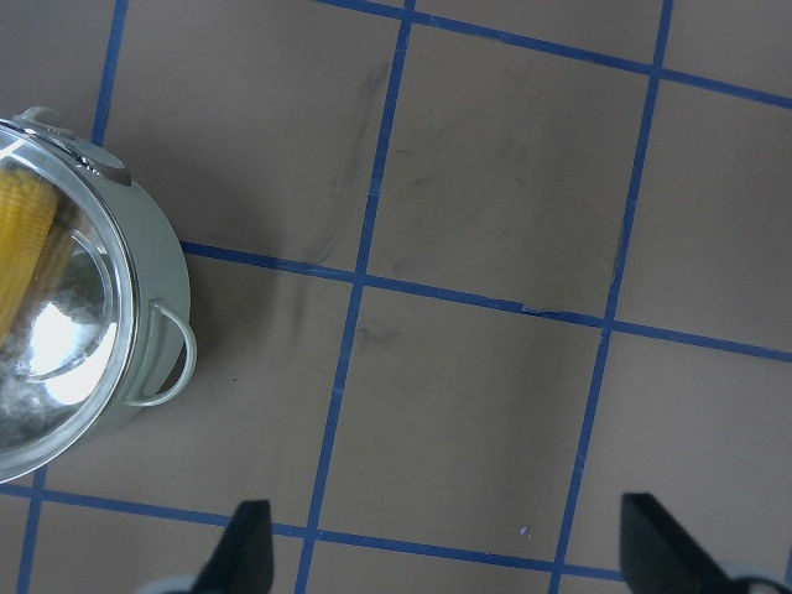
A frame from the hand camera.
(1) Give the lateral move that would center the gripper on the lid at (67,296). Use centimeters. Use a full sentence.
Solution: The left/right gap between the gripper fingers and the lid at (67,296) measures 27.7 cm left.
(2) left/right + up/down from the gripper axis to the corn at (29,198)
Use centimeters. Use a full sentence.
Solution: To center the corn at (29,198) on the tool axis, the gripper moves 27.5 cm left and 10.5 cm up.
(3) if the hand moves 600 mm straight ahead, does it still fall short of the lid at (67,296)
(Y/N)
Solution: N
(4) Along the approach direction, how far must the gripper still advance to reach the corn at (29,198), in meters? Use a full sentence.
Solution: The fingertips would draw level with the corn at (29,198) after a forward move of 0.256 m.
